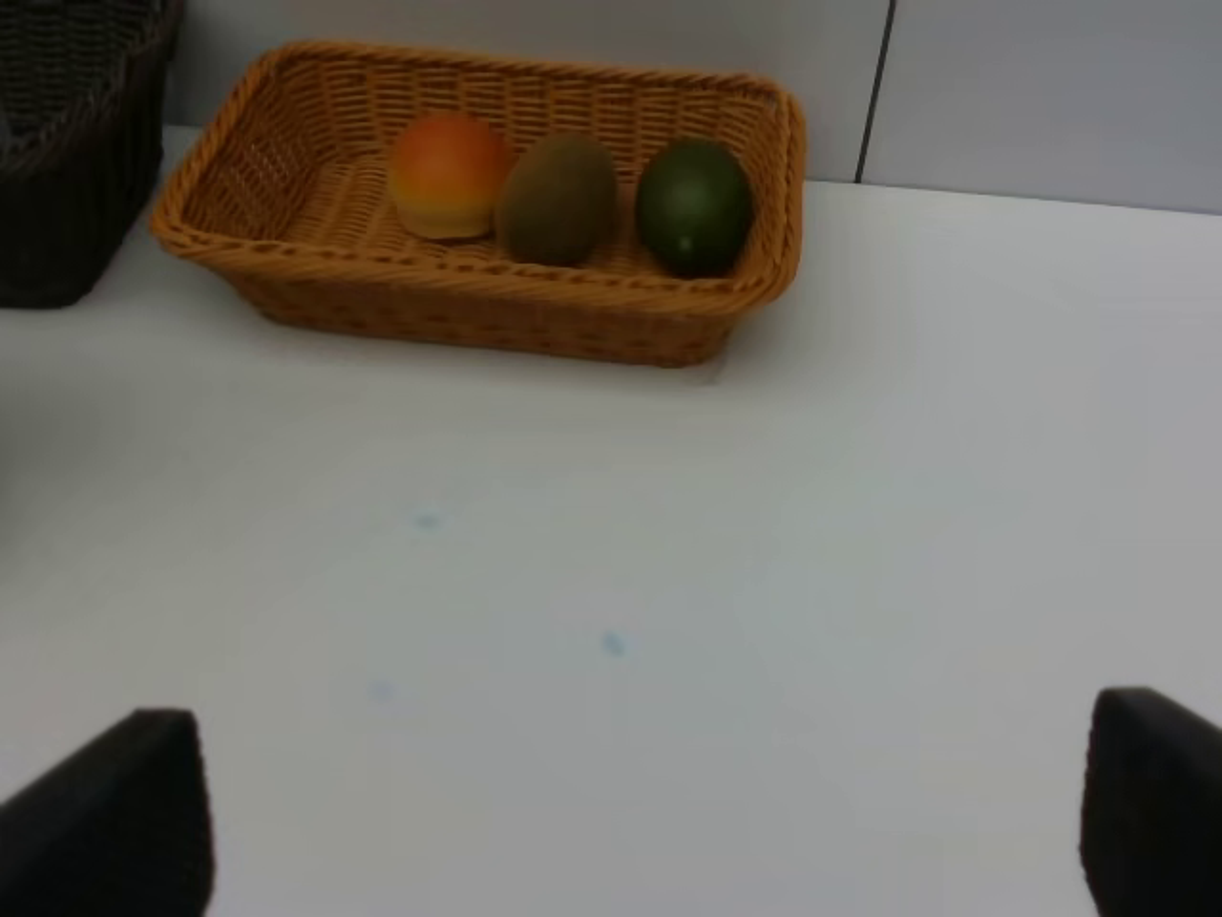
How much distance separates the camera from the dark basket at (69, 172)?

54.6 centimeters, roughly.

I want to know how far the light basket at (476, 316) is from the camera.

It's roughly 55.0 centimeters from the lens.

how long the light basket at (476, 316) in real life

Probably 29.8 centimeters.

